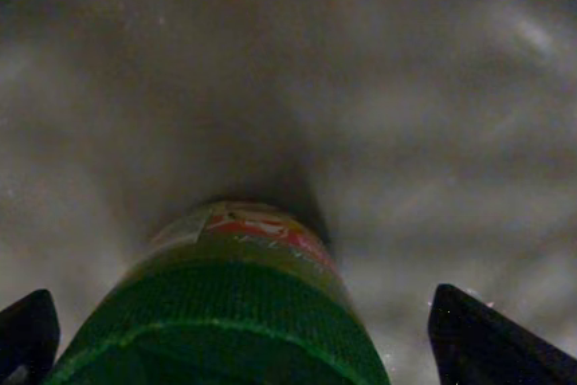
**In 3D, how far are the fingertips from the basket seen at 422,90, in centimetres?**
9.1 centimetres

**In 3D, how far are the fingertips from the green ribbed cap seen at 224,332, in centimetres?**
3.3 centimetres

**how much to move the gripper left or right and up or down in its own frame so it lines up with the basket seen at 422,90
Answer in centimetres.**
5.7 centimetres right / 3.0 centimetres up

